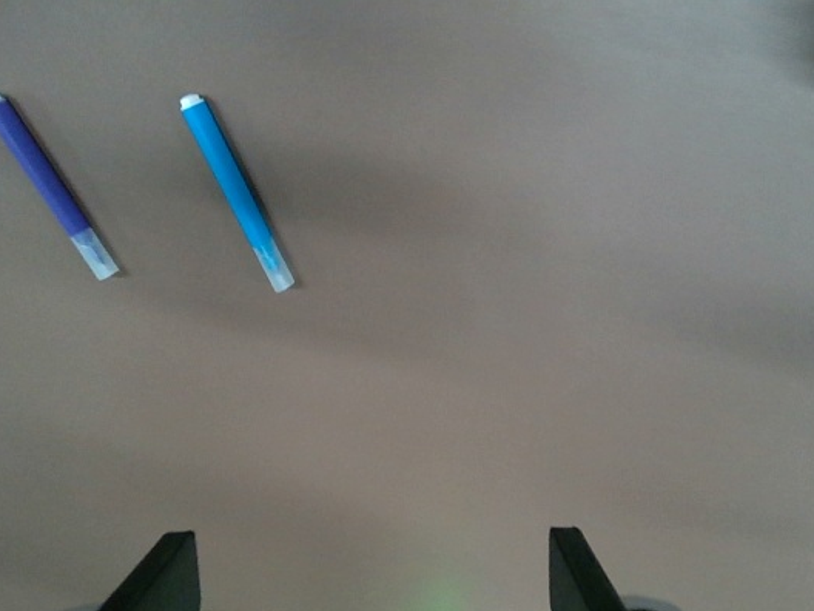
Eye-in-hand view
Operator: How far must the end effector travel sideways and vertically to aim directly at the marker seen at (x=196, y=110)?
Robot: Shift 4.5 in left and 6.4 in up.
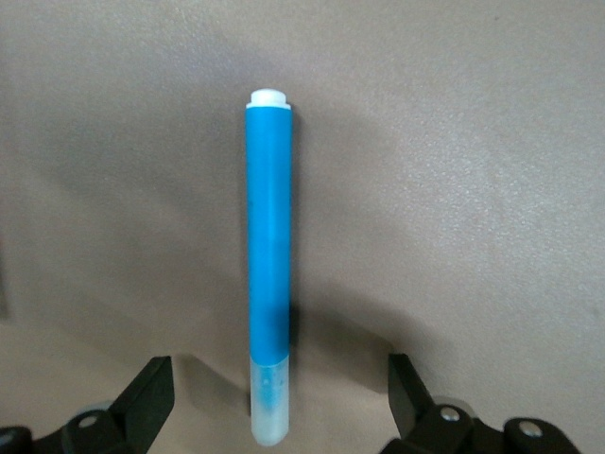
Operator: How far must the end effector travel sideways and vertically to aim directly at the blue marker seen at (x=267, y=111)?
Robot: Shift 0.0 in left and 4.0 in up.
